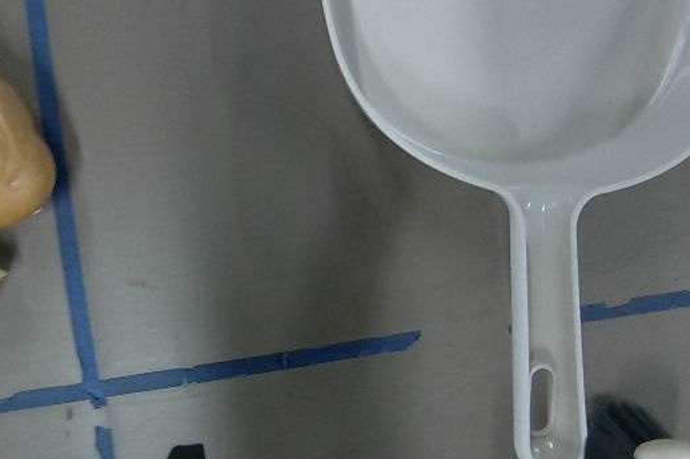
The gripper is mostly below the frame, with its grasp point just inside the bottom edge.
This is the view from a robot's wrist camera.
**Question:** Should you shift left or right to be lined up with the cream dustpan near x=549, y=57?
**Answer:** Right.

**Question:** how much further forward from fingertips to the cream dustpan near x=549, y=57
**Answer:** About 209 mm.

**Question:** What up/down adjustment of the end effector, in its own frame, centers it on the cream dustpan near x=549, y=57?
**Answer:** 137 mm up.

